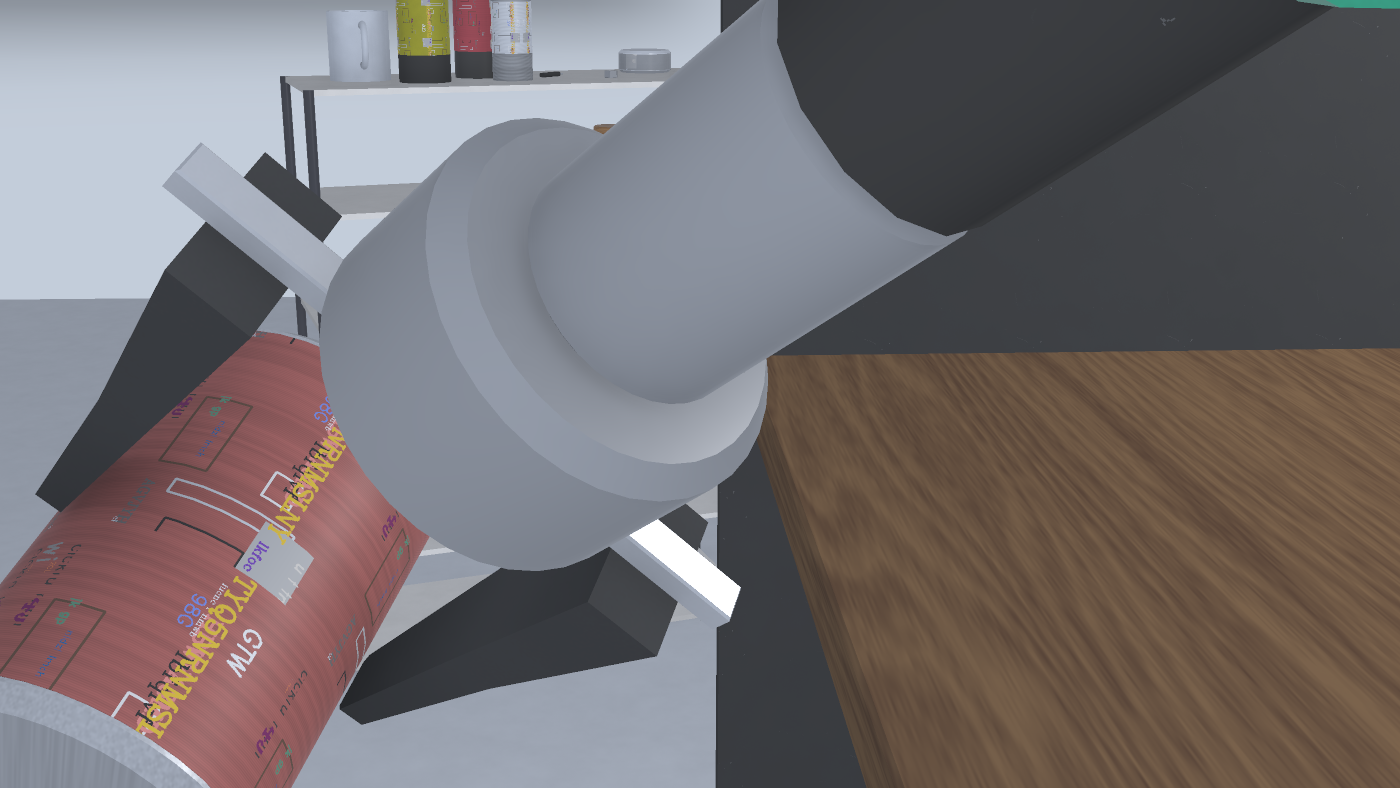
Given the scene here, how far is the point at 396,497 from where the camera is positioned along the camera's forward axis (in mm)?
238

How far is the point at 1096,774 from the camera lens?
0.437 metres

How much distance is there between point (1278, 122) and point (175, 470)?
807 mm

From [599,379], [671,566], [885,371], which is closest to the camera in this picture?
[599,379]

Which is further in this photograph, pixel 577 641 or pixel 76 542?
pixel 76 542

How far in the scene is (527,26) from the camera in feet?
7.394

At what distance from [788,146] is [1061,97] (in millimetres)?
34

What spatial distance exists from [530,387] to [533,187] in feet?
0.117

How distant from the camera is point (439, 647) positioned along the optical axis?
0.318m

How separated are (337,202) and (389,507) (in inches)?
78.50

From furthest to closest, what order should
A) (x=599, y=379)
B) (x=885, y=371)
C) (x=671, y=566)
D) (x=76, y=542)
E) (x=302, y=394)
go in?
(x=885, y=371) > (x=302, y=394) > (x=76, y=542) > (x=671, y=566) > (x=599, y=379)

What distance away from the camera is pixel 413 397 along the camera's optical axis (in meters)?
0.225

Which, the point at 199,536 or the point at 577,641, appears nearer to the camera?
the point at 577,641

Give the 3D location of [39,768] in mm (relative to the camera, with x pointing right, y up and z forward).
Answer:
(-128, -73, 294)

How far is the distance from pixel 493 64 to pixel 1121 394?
1.619 m

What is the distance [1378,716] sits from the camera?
1.547ft

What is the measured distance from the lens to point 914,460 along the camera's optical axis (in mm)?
715

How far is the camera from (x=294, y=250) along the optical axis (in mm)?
253

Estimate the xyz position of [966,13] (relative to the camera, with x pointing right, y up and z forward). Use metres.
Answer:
(0.030, 0.042, 0.169)

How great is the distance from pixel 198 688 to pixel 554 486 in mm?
111

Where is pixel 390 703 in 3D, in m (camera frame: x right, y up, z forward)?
(-0.067, -0.067, 0.331)

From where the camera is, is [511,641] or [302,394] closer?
[511,641]

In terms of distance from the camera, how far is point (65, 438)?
3.470 metres
